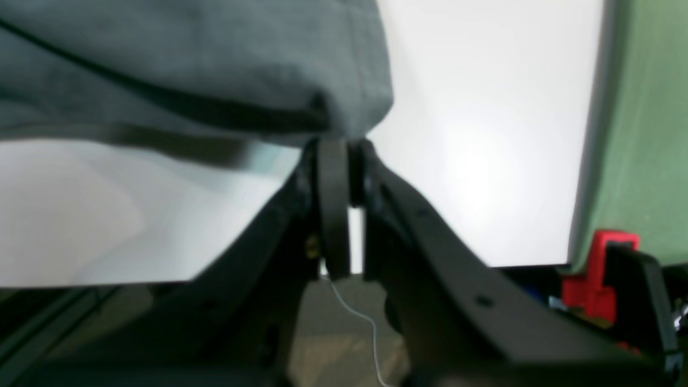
From where the camera is, is the spot at pixel (x=361, y=320) the more distant one compared to the spot at pixel (x=442, y=77)? Answer: yes
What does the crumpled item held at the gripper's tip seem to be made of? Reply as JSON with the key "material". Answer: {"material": "fabric"}
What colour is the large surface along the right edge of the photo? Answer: It is green.
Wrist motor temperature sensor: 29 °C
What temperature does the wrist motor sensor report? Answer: The wrist motor sensor reports 29 °C.
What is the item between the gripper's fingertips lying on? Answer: A white table
